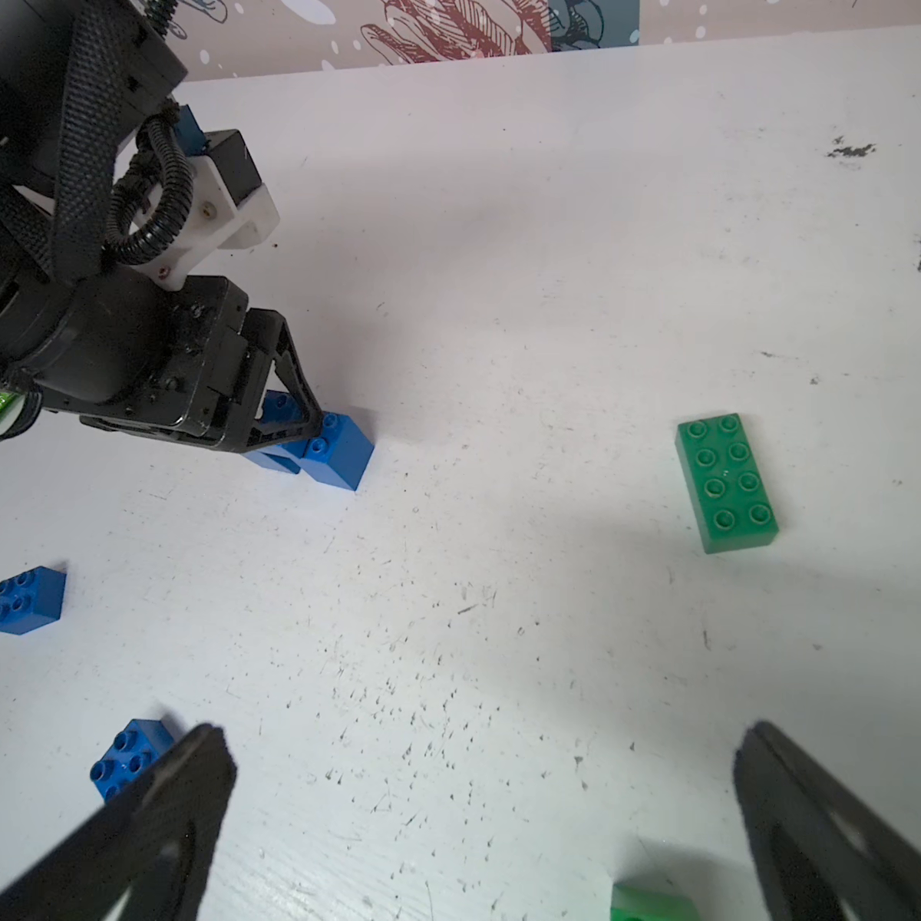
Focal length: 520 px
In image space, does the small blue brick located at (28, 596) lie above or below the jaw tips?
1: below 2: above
2

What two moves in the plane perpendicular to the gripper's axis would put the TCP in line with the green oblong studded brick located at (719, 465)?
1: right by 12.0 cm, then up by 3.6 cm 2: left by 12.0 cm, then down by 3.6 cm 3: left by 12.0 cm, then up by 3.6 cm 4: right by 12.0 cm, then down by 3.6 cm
4

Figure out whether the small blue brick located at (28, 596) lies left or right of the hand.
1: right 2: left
2

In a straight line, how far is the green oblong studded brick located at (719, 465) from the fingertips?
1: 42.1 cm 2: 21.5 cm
2

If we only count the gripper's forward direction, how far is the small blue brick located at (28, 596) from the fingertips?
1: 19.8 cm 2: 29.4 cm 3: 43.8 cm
1

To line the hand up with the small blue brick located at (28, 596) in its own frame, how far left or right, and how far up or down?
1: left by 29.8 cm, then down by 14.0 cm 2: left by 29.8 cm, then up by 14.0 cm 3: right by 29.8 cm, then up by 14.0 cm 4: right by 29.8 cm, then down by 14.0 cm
1

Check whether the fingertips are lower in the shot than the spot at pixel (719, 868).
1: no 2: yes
1

